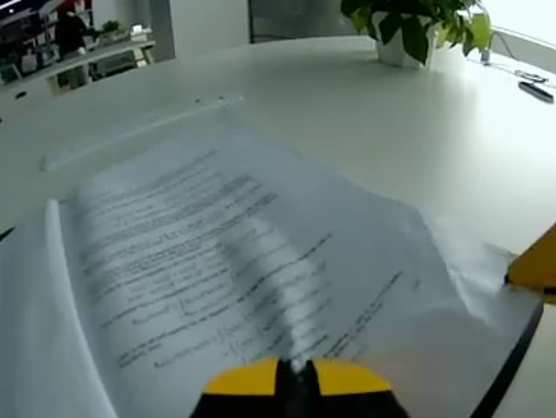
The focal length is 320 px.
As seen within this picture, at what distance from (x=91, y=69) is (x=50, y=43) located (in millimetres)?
841

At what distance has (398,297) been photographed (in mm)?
141

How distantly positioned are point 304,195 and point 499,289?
5.51 inches

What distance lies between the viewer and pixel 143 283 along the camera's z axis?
15.7 centimetres

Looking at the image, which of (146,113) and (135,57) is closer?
(146,113)

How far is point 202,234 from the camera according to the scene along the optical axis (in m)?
0.189

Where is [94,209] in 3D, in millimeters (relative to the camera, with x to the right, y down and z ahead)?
(-139, -1, 214)

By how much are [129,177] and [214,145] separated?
0.292ft

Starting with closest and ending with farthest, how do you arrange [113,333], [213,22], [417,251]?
[113,333], [417,251], [213,22]

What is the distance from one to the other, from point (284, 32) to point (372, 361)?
11.217 ft

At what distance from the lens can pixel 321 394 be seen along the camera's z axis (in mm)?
82

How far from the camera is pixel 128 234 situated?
0.190 m

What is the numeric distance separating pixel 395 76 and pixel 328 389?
1.954 feet

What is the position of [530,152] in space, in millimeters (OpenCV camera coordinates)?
(297, -69, 287)

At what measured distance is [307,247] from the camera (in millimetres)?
176

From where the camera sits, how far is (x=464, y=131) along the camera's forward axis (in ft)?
1.075

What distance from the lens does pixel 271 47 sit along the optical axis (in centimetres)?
89.3

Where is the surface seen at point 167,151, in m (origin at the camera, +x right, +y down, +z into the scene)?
(-0.108, -0.056, 0.296)

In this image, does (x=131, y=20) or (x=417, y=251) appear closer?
(x=417, y=251)

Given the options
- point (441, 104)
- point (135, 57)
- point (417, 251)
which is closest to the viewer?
point (417, 251)

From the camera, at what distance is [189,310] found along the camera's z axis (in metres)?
0.142

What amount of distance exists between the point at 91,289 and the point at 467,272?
20.5cm

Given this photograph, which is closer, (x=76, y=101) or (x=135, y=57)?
(x=76, y=101)
